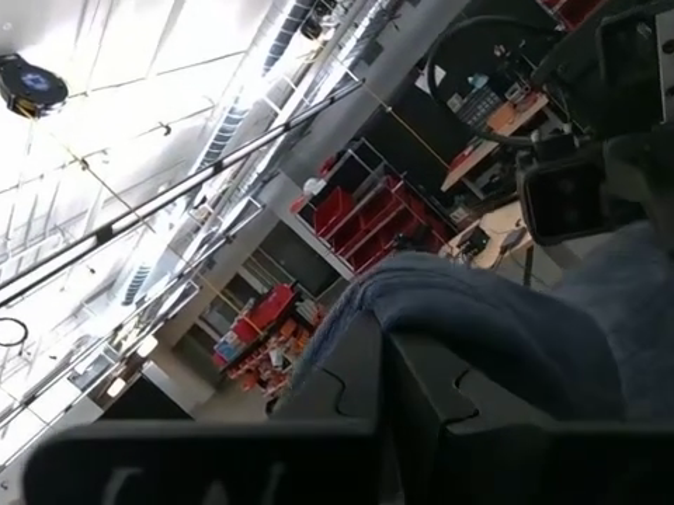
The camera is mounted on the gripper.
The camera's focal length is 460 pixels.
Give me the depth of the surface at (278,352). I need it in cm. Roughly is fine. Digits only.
316
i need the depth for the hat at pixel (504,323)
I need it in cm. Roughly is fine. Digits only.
10
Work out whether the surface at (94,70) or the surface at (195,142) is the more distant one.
surface at (195,142)
